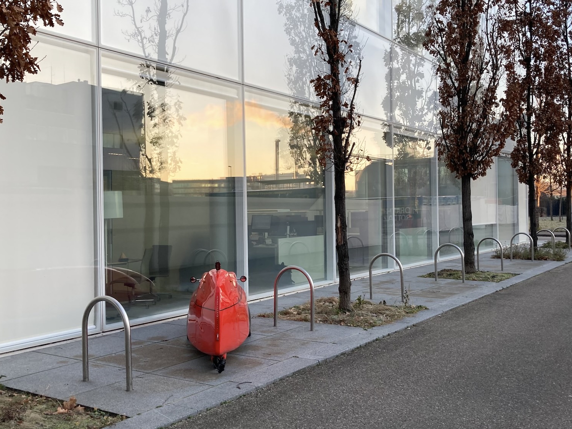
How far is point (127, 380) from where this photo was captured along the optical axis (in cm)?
509

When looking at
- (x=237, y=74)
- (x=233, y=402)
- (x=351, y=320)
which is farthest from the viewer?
(x=237, y=74)

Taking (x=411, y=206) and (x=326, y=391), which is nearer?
(x=326, y=391)

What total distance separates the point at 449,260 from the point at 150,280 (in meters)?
11.0

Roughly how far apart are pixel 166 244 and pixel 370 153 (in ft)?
21.1

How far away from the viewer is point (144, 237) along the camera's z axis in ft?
26.7

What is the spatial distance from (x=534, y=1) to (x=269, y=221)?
45.5ft

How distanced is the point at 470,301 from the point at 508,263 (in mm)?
6903

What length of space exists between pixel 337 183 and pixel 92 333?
13.1 ft

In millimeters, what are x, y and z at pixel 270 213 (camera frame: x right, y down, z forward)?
(-286, -21, 10423)

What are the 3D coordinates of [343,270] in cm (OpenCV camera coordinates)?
(87, 84, 857)

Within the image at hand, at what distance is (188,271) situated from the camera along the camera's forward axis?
886 cm

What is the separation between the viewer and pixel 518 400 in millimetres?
4626

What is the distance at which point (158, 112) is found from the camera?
27.7 feet

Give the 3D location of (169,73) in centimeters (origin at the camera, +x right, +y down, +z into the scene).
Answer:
(-173, -210, 858)

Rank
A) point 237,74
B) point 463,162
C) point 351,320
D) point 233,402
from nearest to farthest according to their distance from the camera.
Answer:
point 233,402 < point 351,320 < point 237,74 < point 463,162

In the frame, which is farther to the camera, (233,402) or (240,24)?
(240,24)

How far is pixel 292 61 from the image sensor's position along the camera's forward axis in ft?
36.4

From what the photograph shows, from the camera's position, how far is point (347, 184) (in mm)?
12866

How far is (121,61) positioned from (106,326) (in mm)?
3582

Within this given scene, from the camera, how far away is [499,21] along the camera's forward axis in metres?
13.7

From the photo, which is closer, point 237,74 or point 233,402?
point 233,402

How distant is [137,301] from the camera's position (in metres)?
8.12
